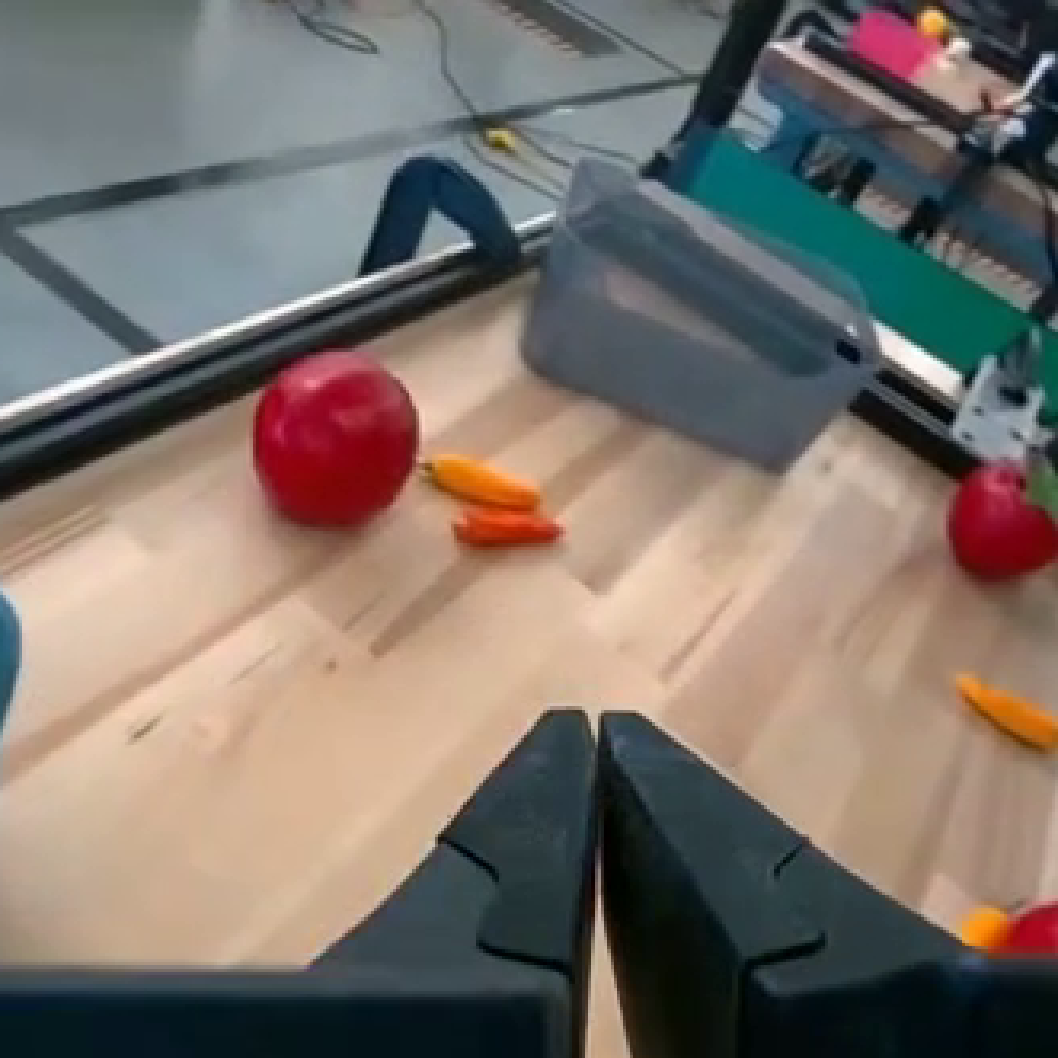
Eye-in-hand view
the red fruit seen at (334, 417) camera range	16 inches
